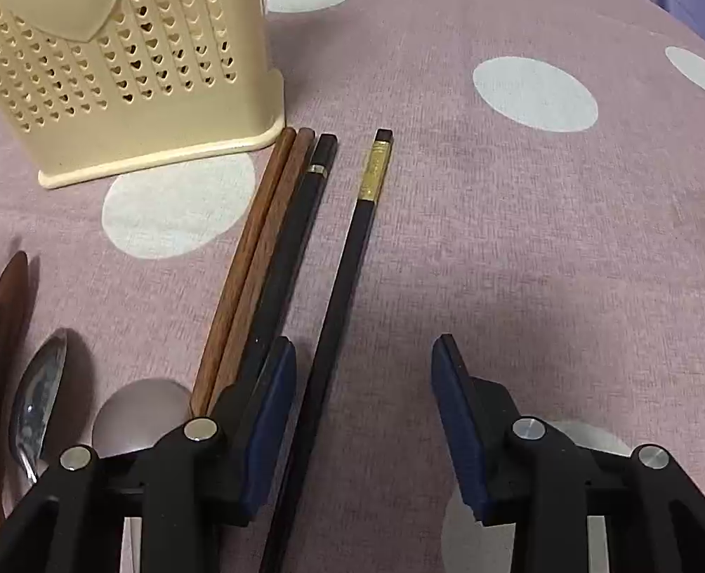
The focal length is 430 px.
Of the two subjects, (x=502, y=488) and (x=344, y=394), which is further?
(x=344, y=394)

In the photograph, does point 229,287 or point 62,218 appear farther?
point 62,218

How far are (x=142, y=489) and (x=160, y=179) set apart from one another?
0.470ft

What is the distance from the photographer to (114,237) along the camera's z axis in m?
0.158

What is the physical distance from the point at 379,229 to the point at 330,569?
114 millimetres

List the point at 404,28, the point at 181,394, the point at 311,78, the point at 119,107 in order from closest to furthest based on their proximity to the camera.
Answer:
1. the point at 181,394
2. the point at 119,107
3. the point at 311,78
4. the point at 404,28

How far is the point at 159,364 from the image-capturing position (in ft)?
0.433

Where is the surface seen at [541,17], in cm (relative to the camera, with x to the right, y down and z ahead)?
(13.7, -19.1, 24.5)

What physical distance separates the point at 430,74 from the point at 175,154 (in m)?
0.135

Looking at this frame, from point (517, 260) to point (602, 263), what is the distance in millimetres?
36

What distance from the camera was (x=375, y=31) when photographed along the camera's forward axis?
0.230 metres

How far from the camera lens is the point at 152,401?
4.88 inches

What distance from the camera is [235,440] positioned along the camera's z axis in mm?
79

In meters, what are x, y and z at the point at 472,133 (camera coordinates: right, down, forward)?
(0.054, -0.068, 0.180)

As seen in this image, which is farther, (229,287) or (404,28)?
(404,28)

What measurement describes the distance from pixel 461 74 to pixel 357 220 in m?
0.115

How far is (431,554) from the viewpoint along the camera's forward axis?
0.102 meters

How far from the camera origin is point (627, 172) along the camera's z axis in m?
0.168

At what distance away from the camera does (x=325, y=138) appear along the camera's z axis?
171 millimetres

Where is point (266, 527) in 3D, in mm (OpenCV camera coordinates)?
(-24, 69, 107)

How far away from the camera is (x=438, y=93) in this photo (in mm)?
195

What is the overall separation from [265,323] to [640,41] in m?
0.334

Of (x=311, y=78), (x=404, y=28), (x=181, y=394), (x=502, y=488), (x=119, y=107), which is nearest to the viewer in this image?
(x=502, y=488)
